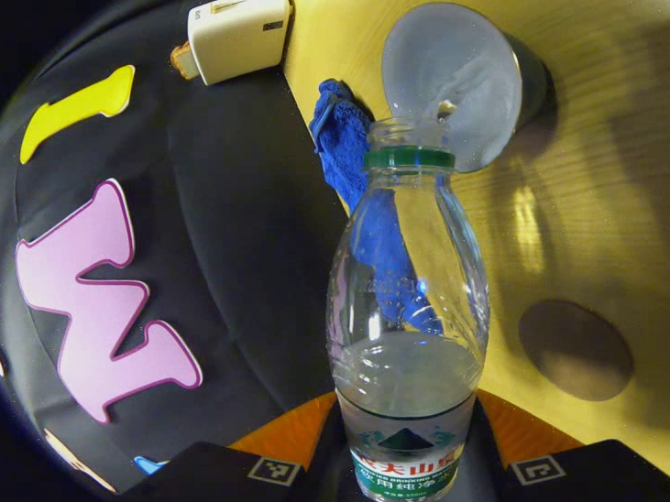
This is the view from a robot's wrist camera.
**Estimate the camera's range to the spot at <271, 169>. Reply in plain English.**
It's about 45.3cm away.

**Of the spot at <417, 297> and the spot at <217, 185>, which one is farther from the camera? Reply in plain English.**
the spot at <217, 185>

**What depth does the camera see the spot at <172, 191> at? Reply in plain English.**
Approximately 39.4cm.

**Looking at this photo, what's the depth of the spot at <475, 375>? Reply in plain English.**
It's 8.7cm away.

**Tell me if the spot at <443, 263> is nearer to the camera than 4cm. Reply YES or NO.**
NO.

